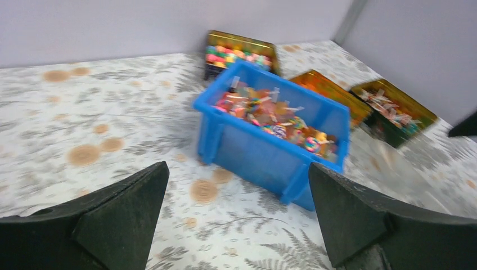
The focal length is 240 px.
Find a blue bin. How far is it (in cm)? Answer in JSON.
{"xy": [264, 158], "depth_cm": 33.3}
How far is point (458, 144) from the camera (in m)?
0.614
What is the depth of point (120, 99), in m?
0.441
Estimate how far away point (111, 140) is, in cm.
37.7
